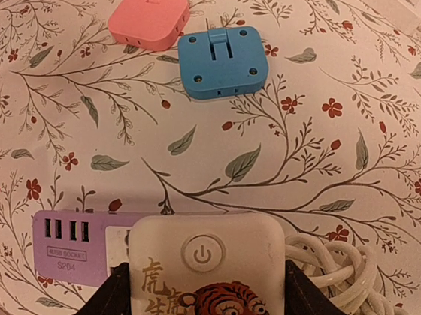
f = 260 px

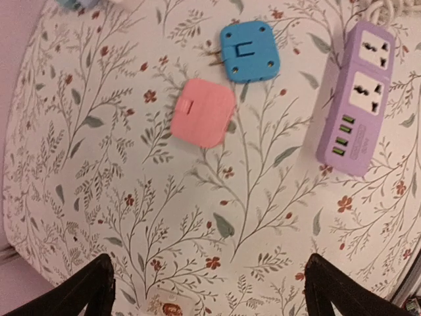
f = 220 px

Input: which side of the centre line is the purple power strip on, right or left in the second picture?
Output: right
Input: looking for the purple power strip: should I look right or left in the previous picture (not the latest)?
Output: left
